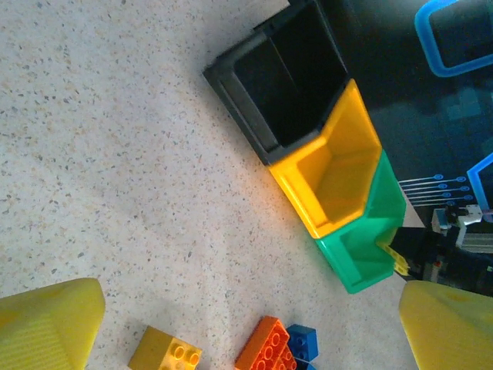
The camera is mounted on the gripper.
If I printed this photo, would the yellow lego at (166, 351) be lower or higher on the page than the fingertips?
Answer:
lower
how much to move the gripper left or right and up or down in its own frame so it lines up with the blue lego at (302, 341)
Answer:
right: 2.4 in / down: 9.7 in
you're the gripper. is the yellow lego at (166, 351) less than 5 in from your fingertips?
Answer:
no
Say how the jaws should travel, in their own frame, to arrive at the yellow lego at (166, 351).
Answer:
left: 2.4 in / down: 5.2 in / forward: 2.7 in
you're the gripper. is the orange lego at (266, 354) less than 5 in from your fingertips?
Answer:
no
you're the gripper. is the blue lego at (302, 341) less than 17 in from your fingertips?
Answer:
yes
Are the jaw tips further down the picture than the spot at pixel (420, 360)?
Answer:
no
